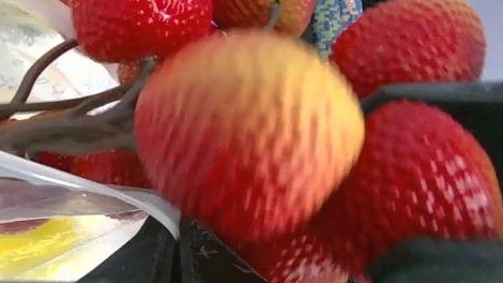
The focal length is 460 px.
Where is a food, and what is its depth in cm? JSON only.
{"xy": [413, 43], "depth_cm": 10.8}
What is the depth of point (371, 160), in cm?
8.6
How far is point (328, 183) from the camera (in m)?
0.087
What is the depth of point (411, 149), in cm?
8.3
